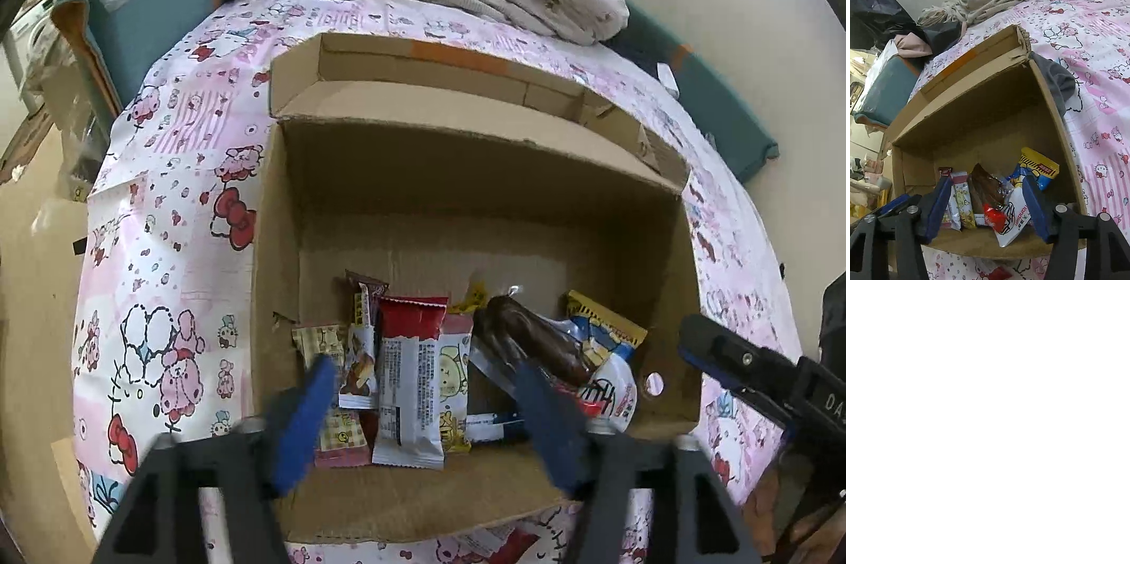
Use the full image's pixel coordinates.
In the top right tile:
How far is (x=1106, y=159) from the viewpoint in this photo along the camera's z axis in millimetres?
167

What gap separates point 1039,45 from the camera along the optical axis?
31.2 centimetres

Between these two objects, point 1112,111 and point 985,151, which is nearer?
point 1112,111

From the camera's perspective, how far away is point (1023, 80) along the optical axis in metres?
0.166

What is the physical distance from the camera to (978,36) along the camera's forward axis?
1.953 ft

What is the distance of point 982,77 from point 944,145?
18.4cm

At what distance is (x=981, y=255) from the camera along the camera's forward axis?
0.443ft

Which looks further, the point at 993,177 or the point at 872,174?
the point at 872,174

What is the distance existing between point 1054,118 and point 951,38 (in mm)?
846

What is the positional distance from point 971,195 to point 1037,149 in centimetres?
12.9

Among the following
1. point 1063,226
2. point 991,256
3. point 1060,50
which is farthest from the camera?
point 1060,50

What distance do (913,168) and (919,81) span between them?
0.621 m

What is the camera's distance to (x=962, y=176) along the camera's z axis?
0.872ft

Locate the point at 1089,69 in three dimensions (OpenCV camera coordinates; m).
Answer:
(0.177, -0.124, 0.216)

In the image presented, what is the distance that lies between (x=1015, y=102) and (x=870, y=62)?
350.0 cm

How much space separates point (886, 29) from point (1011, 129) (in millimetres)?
1091

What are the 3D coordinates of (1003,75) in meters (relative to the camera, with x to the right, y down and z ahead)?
(0.014, -0.068, 0.156)

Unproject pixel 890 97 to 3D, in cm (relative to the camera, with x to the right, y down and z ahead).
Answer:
(-43.6, -18.9, 57.4)

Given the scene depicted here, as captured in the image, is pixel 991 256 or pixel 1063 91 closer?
pixel 991 256

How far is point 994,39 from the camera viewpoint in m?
0.275

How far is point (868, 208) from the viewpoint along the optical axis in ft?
3.908

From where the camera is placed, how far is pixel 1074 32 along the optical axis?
0.883 feet

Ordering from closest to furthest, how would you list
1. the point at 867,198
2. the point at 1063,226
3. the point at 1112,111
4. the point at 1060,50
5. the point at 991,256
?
the point at 1063,226 → the point at 991,256 → the point at 1112,111 → the point at 1060,50 → the point at 867,198
